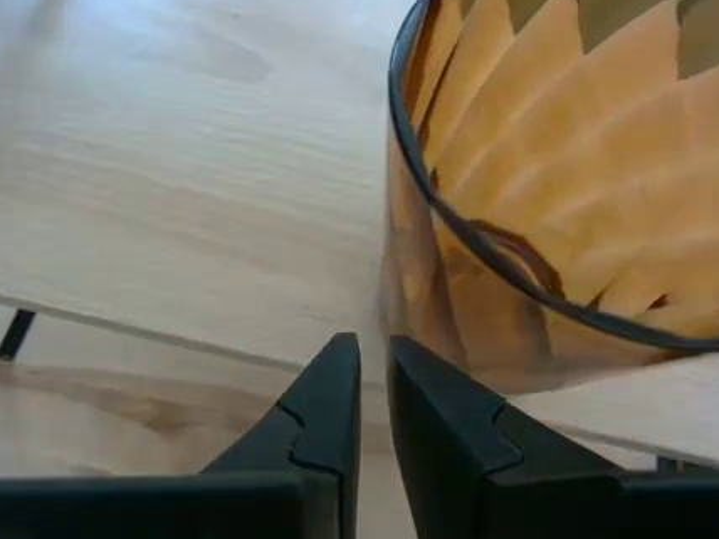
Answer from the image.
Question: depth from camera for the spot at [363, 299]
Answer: About 7.9 inches.

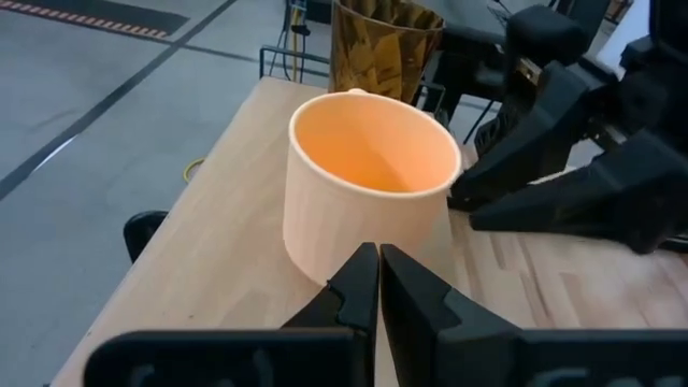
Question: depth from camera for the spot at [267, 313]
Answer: About 7.5 inches.

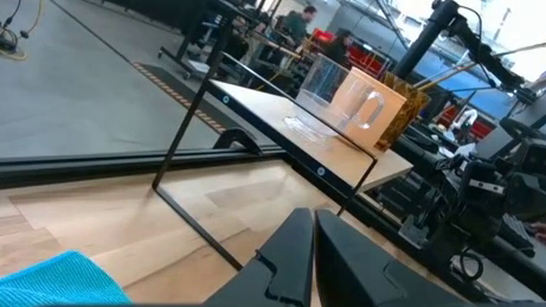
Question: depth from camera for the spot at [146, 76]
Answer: About 111.4 inches.

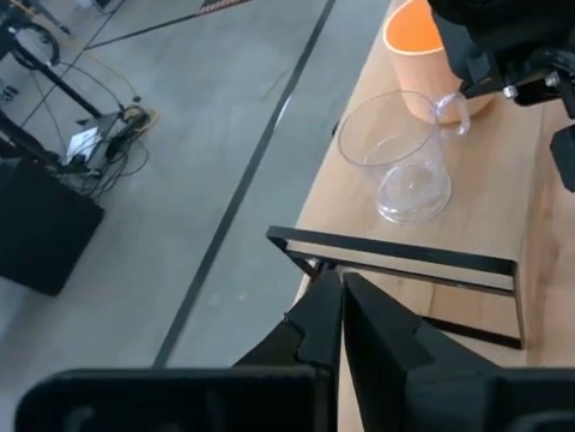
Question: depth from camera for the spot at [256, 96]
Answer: About 94.6 inches.

